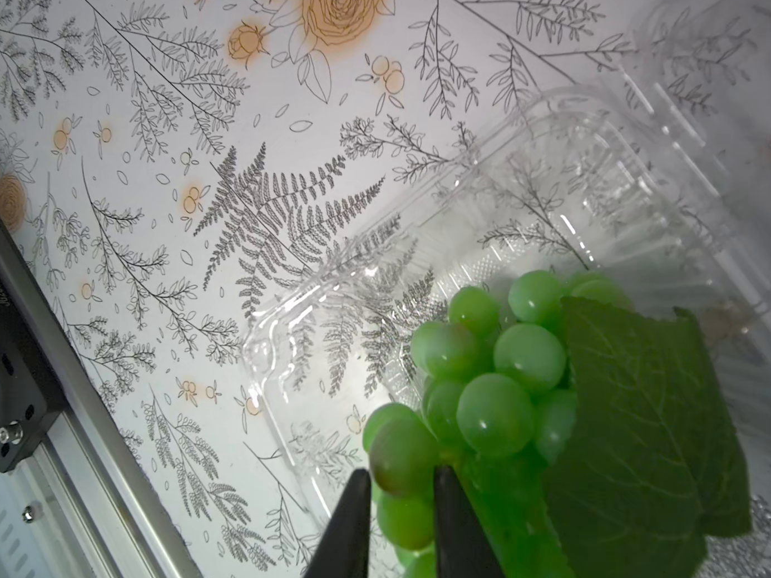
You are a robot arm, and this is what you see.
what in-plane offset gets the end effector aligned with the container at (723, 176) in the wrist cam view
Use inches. right by 4.3 inches / up by 2.3 inches
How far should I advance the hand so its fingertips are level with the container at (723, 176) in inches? 2.6 inches
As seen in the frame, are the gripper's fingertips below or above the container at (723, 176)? below
